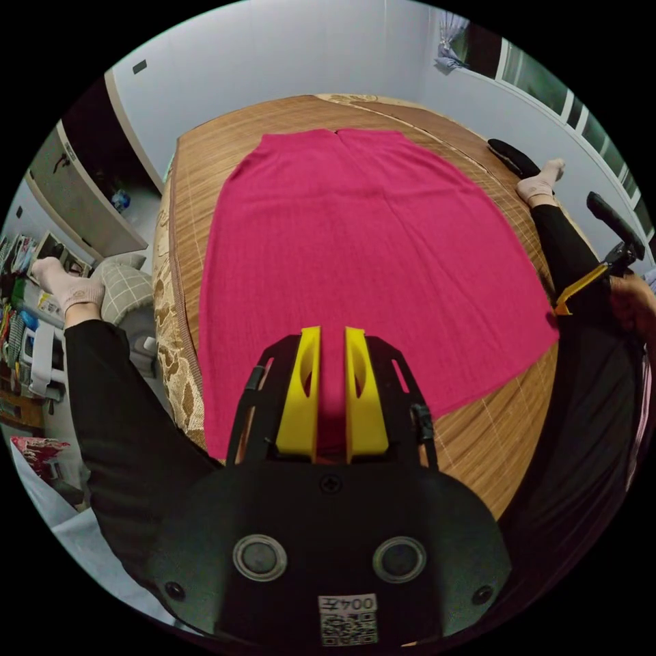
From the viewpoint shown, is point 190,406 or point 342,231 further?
point 342,231

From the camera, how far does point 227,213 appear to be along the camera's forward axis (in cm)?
29.8

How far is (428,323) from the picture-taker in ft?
0.818

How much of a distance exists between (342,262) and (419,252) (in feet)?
0.441

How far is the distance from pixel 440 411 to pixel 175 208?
69.2 cm

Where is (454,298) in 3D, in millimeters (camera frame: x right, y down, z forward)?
(191, -55, 261)

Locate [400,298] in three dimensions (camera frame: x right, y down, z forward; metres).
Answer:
(0.099, -0.050, 0.259)

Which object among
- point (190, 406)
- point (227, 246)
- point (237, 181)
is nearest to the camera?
point (190, 406)

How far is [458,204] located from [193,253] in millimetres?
573

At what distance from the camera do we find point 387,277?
0.882 feet

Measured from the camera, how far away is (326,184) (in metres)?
0.332

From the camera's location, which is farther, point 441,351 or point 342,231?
point 342,231

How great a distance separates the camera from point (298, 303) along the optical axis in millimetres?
248

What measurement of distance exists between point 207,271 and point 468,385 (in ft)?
1.394

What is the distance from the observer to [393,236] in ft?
0.958

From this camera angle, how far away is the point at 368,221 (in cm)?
30.1

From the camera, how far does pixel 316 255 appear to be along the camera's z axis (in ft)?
0.907

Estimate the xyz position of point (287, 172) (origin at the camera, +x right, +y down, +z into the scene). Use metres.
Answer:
(-0.099, -0.374, 0.347)

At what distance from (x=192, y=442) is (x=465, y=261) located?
528mm

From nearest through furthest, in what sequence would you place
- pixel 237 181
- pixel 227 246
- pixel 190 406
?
pixel 190 406, pixel 227 246, pixel 237 181

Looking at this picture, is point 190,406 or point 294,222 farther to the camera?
point 294,222

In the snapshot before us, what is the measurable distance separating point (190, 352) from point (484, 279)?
19.32 inches

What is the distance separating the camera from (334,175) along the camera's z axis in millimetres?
342
